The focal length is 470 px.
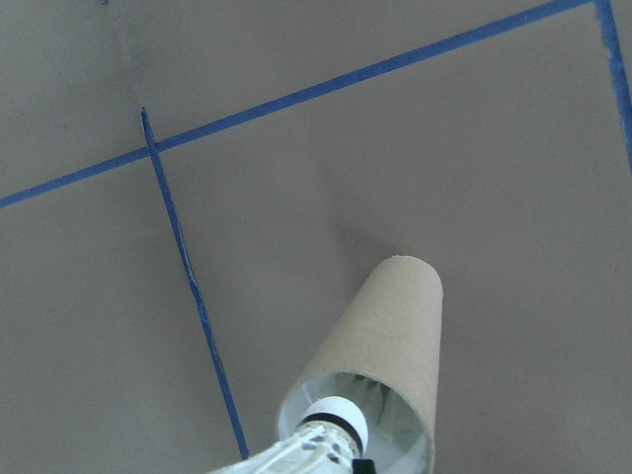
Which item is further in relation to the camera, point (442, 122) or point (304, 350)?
point (304, 350)

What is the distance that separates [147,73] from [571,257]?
0.410 meters

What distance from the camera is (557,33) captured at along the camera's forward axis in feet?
1.135

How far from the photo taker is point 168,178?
17.97 inches

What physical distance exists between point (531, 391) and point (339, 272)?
0.636ft

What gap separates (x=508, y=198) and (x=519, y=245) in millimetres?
39

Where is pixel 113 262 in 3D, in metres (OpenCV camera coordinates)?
(-0.214, 0.018, 0.491)

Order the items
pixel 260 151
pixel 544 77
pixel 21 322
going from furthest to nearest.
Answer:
pixel 21 322
pixel 260 151
pixel 544 77

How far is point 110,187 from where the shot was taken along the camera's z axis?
476mm

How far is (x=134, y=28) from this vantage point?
1.438 feet

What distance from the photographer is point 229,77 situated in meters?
0.422

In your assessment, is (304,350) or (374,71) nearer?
(374,71)

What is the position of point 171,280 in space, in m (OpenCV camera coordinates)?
(-0.147, 0.037, 0.476)

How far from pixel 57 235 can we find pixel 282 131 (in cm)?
28.1

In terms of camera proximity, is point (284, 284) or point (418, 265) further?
point (284, 284)

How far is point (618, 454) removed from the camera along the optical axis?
1.268 ft

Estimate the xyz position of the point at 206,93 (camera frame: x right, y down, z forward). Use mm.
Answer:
(-100, -141, 430)

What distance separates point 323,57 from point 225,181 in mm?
142

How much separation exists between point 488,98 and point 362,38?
11.3cm

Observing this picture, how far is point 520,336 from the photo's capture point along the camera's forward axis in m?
0.392

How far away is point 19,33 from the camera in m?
0.474

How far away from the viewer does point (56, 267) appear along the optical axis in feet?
1.682

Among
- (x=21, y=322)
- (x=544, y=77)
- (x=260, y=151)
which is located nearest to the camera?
(x=544, y=77)
